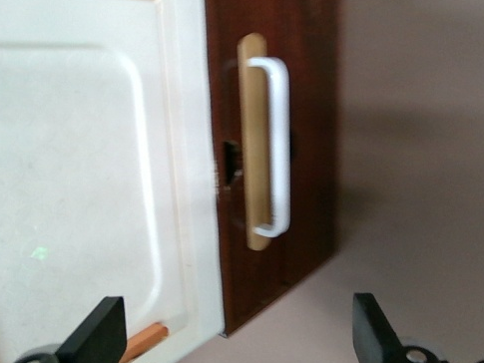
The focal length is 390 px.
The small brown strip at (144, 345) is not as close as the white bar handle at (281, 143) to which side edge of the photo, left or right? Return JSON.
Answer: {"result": "right"}
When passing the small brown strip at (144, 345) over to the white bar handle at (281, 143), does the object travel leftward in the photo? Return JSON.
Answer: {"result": "no"}
